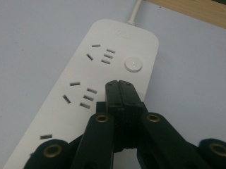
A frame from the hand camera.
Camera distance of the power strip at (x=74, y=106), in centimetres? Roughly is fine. 11
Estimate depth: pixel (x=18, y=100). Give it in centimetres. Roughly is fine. 13
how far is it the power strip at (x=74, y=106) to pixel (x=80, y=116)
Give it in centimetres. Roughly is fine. 1
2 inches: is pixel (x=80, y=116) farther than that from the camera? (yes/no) yes
